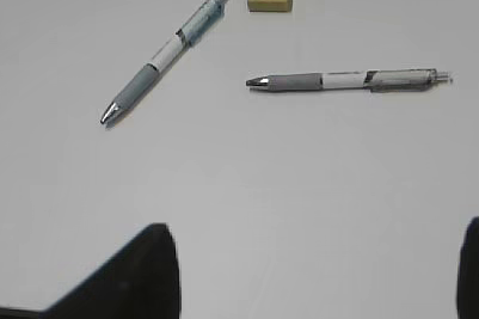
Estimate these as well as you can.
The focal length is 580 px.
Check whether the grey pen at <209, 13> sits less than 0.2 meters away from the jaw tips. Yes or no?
no

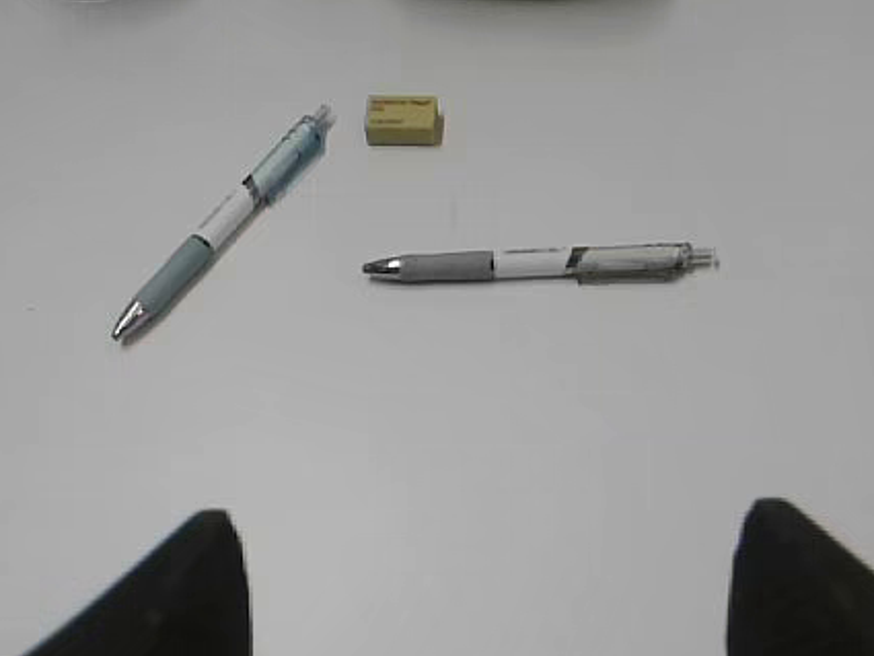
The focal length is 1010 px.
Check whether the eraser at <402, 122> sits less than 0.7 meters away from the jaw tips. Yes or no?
yes

